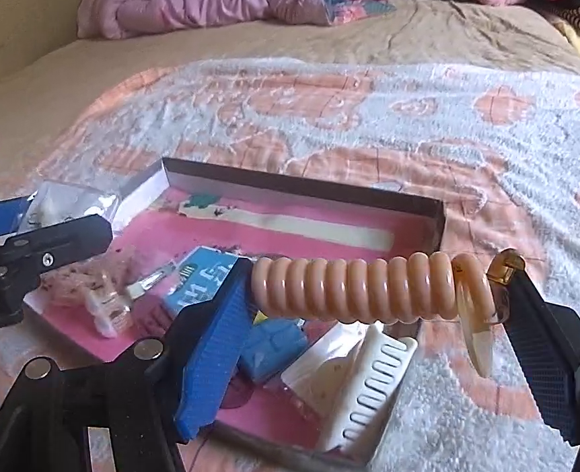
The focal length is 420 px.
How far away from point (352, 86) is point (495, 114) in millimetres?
233

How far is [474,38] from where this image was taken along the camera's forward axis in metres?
0.852

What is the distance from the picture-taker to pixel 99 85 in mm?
866

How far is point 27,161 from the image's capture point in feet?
1.874

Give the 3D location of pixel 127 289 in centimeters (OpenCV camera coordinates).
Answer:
(-11.9, 4.2, 28.4)

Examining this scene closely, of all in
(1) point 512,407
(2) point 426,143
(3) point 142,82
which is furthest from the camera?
(3) point 142,82

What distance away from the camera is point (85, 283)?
0.919ft

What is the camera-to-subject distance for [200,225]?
0.390m

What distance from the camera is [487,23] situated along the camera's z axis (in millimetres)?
980

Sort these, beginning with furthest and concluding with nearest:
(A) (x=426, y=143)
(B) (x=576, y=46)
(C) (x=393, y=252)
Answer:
(B) (x=576, y=46) > (A) (x=426, y=143) > (C) (x=393, y=252)

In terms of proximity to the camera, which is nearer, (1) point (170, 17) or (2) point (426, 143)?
(2) point (426, 143)

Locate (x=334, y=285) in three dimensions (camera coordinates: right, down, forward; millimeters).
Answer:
(11, 13, 106)

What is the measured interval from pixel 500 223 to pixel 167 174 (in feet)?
1.127

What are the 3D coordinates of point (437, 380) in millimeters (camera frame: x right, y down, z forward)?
(85, 92, 232)

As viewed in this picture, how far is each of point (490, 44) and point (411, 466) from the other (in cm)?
94.8

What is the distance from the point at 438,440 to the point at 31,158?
670 mm

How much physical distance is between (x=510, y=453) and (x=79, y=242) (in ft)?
0.775

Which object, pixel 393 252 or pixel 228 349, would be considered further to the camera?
pixel 393 252

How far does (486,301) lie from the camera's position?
91mm

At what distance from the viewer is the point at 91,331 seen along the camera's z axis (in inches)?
11.66

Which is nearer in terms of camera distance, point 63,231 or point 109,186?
point 63,231

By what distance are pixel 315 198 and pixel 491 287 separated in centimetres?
28.1

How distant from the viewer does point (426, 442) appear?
0.203 metres
